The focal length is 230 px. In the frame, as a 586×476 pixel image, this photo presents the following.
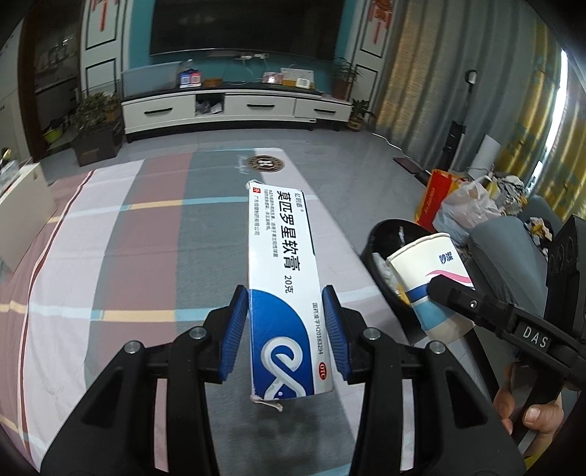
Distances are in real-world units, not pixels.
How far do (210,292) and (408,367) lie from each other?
0.235 m

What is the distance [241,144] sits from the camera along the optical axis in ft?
5.036

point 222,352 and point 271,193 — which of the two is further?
point 271,193

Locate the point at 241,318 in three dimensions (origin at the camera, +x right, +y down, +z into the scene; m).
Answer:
(-0.020, 0.039, 0.100)

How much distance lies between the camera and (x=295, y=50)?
5.036 feet

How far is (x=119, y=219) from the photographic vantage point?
30.7cm

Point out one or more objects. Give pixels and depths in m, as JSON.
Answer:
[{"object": "long ointment box", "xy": [281, 278], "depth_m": 0.116}, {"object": "desk", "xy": [154, 264], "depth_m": 0.264}]

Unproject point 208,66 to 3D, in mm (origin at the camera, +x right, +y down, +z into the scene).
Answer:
(-642, -1440, 1445)

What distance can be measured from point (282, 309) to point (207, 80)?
1.880m

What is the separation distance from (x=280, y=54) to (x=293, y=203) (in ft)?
7.037

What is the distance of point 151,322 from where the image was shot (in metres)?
0.211

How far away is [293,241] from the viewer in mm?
131

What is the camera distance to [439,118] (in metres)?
1.533

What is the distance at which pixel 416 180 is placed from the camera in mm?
1630

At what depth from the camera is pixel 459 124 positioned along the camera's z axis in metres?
1.150

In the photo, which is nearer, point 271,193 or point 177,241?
point 271,193

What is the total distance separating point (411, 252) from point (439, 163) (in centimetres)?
189.8

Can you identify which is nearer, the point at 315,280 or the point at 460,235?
the point at 315,280
